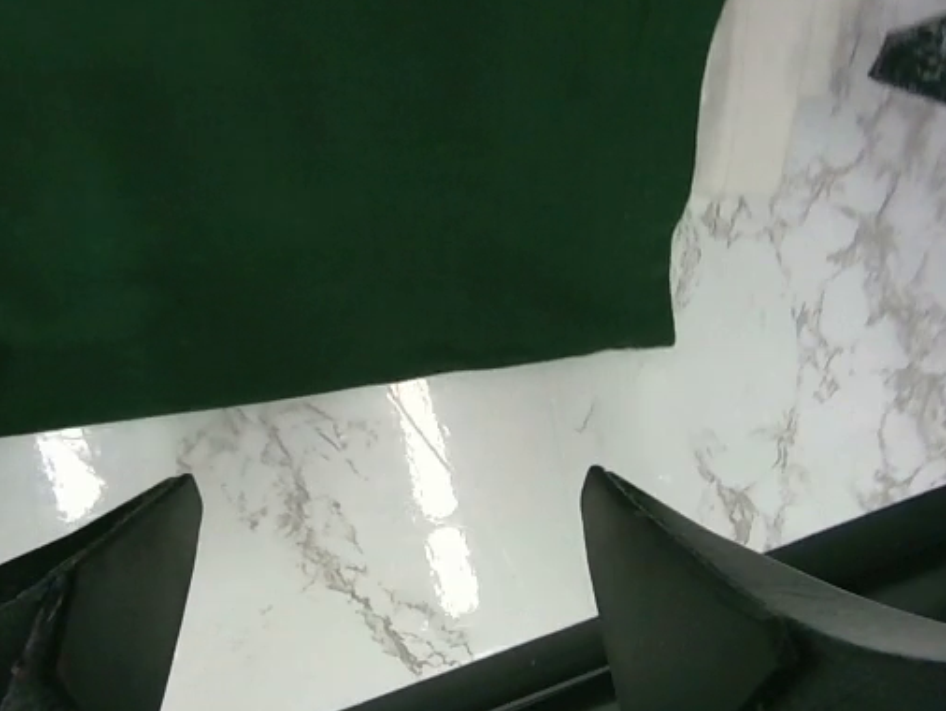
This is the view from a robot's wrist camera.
By how much, and which way, is the green cloth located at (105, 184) off to the side of the gripper? [centimetres] No need to be exact. Reply in plain English. Answer: The side-to-side move that centers the gripper on the green cloth is 8 cm left.
Given the gripper's current pointing direction, how far ahead of the fingertips is the green cloth? [centimetres] No need to be exact. Reply in plain English. Answer: Along the gripper's pointing direction, the green cloth lies ahead of the fingertips by 11 cm.
